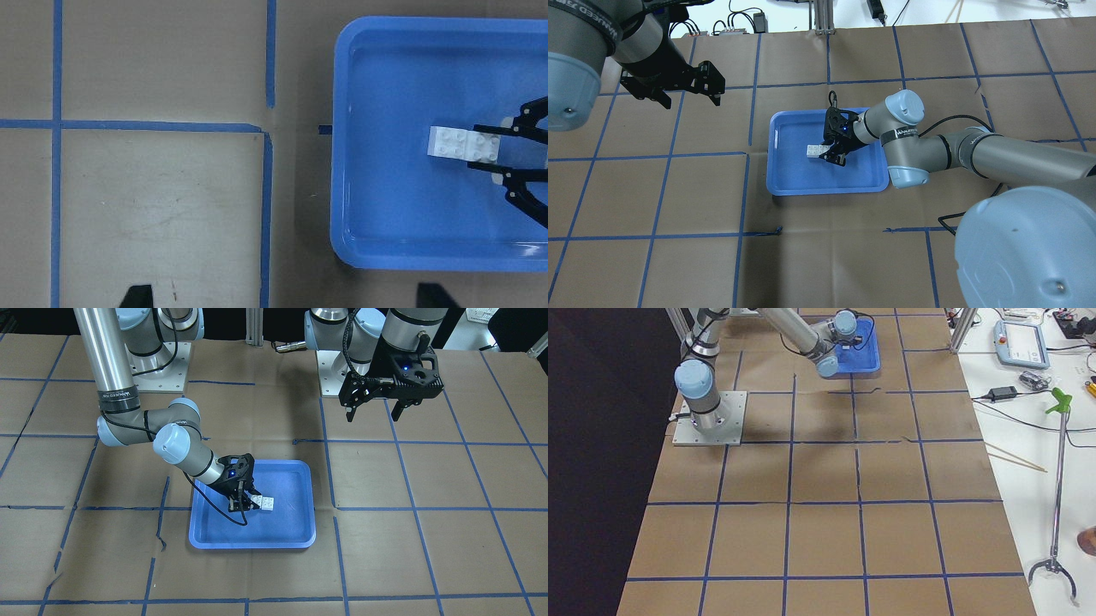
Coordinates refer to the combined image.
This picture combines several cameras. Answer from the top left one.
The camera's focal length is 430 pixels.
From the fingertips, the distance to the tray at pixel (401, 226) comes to 14.2 inches.
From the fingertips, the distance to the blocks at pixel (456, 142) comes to 14.4 inches.
